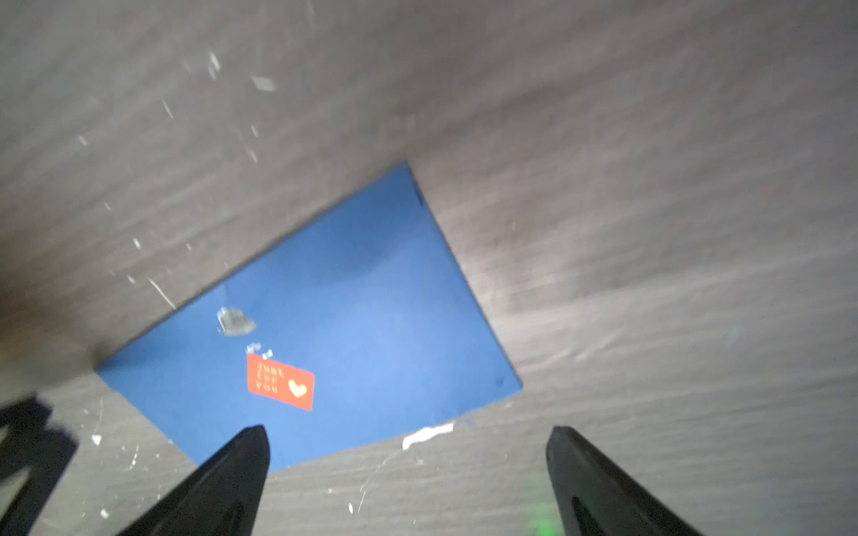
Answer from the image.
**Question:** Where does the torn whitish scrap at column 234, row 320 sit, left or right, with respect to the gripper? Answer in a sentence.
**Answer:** The torn whitish scrap at column 234, row 320 is positioned to the gripper's left.

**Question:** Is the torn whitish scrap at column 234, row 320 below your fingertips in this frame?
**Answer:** No.

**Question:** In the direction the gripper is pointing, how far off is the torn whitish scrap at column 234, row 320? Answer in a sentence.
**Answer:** The forward distance from the fingertips along the tool axis to the torn whitish scrap at column 234, row 320 is 59 millimetres.

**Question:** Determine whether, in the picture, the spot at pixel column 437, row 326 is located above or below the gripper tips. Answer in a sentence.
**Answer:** The spot at pixel column 437, row 326 appears above the gripper tips in the picture.

